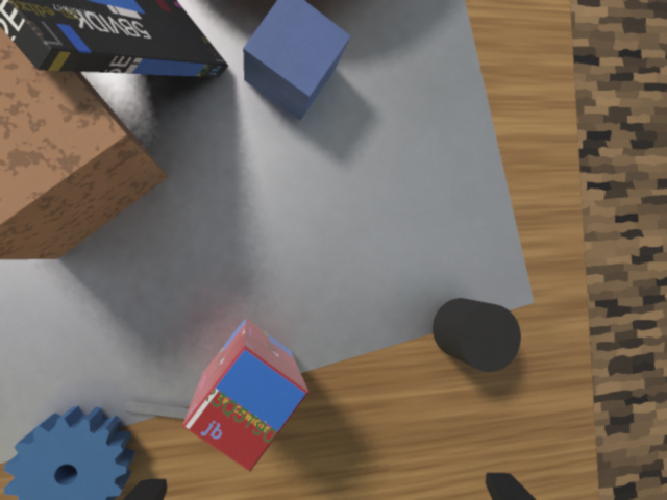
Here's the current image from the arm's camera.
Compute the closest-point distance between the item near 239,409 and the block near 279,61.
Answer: 9.7 centimetres.
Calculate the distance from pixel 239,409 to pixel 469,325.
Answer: 10.7 centimetres.
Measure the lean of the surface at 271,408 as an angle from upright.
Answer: 90 degrees.
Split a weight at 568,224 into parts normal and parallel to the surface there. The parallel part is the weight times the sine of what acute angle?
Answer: 0 degrees.
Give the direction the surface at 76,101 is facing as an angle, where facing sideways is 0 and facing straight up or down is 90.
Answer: 90 degrees.
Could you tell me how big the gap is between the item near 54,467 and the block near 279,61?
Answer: 15.8 centimetres.
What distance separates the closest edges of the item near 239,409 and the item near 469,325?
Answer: 7.2 centimetres.
